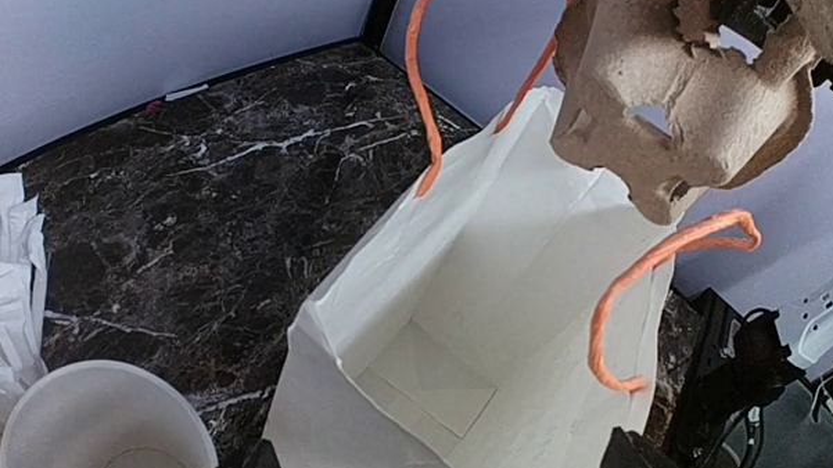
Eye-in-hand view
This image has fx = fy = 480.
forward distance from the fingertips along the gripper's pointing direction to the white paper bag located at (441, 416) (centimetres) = 22.4
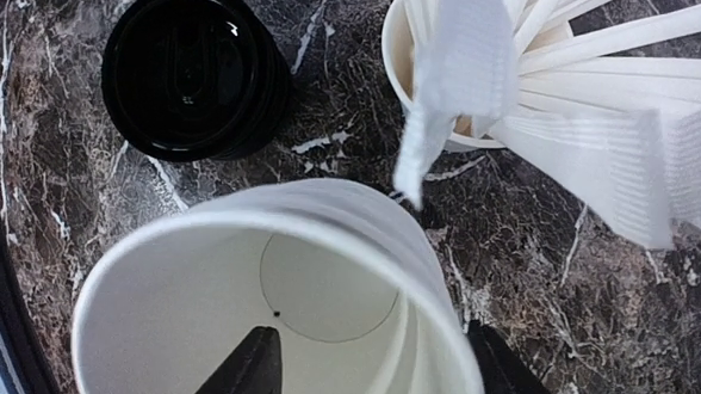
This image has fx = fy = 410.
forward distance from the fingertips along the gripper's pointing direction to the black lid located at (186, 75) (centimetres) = 12.8
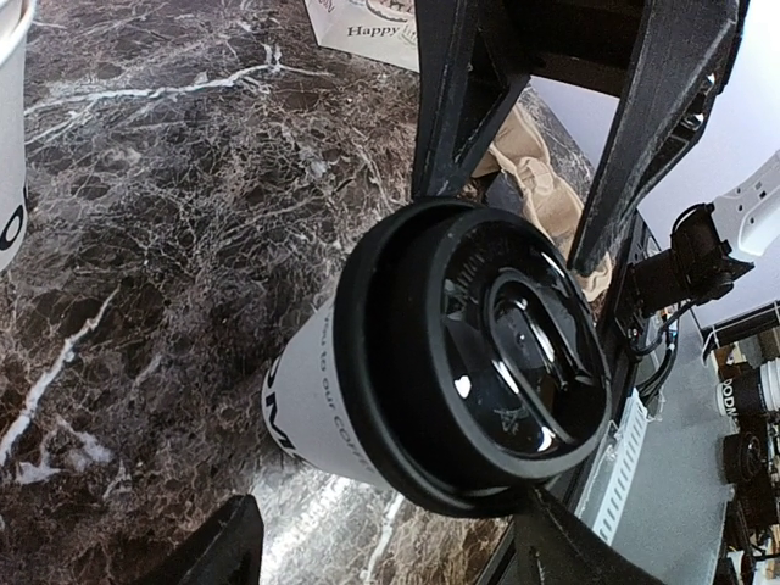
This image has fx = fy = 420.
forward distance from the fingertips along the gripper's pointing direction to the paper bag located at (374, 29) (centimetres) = 28.5
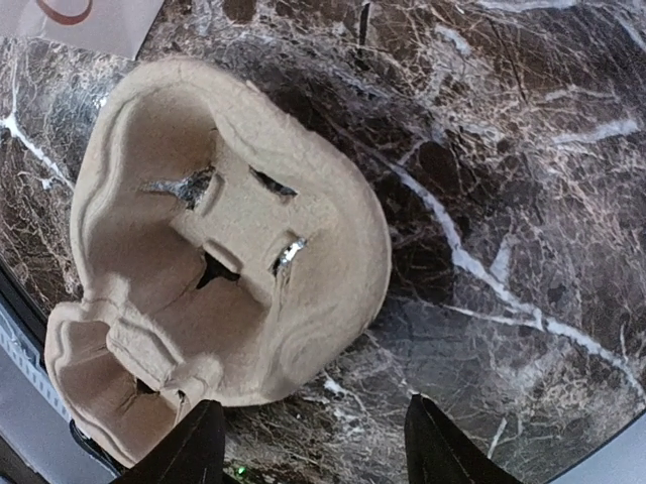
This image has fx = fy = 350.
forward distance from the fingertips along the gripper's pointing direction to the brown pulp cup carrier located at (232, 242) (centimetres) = 6.7
